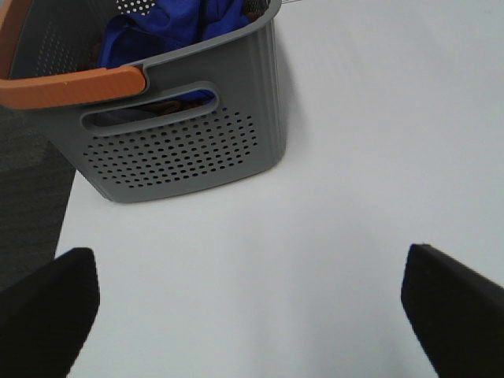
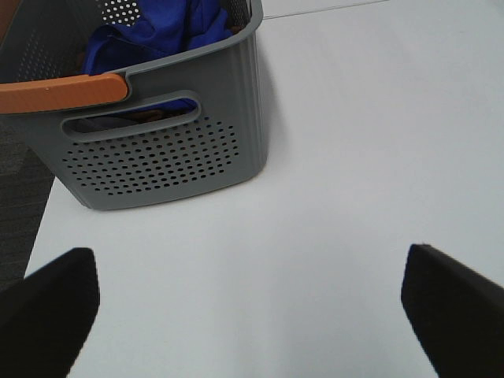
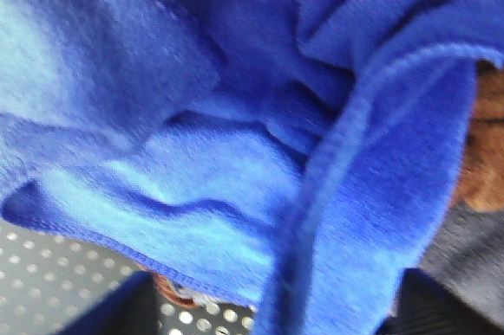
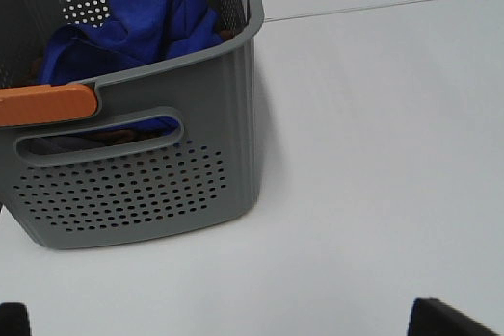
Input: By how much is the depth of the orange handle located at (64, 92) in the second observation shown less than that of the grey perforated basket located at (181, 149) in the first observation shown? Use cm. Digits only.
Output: 8.5
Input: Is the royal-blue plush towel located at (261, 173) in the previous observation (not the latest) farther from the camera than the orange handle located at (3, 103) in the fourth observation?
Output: no
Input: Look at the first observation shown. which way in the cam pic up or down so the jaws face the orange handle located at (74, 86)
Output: up
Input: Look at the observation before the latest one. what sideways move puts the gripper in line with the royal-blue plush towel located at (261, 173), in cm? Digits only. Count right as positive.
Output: -0.5
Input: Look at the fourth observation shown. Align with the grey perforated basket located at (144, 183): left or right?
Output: left
